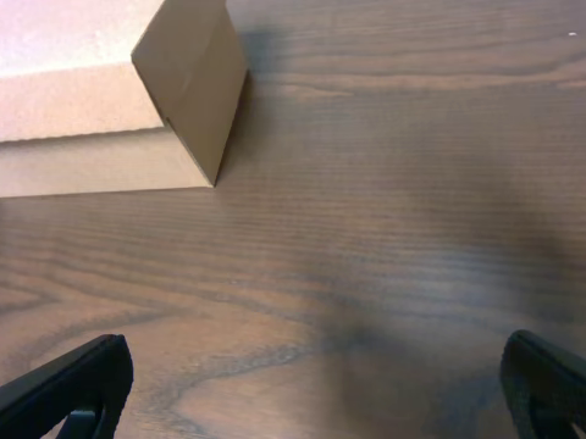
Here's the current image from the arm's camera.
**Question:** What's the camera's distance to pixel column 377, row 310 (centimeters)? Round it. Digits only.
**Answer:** 20

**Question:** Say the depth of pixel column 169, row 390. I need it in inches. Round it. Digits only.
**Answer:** 8

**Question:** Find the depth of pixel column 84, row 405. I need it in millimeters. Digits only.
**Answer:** 84

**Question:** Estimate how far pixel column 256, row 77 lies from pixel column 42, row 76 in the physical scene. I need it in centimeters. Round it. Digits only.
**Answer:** 17

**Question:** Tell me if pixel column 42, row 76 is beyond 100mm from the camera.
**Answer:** yes

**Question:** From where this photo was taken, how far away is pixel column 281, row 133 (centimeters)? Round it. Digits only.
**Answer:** 29

